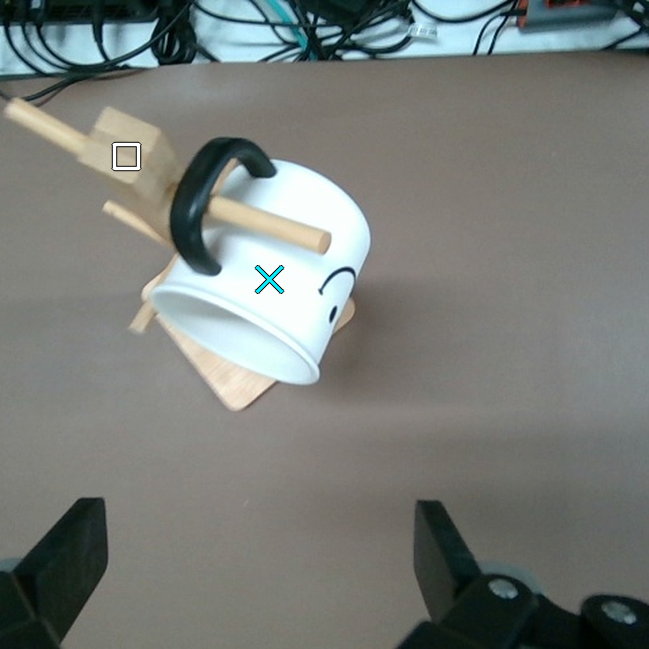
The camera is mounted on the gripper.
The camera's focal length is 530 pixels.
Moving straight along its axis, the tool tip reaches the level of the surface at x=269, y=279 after 8.4 centimeters.
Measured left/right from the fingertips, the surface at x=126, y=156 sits 5.4 centimeters to the left.
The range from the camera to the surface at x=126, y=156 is 20.0 centimeters.
